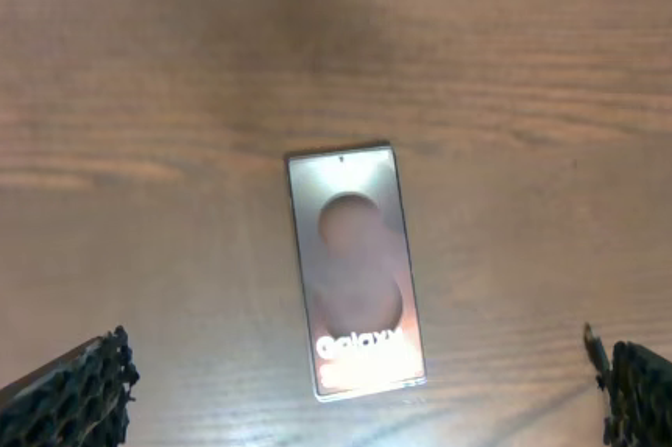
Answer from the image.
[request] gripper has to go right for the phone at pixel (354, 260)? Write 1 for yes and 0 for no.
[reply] 0
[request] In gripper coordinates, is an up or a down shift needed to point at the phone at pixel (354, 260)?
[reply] down
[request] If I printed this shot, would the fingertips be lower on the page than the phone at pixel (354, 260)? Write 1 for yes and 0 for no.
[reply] 1
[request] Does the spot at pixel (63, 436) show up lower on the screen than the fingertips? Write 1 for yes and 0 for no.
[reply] 1
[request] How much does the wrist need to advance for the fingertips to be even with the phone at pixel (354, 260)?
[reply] 22.4 cm
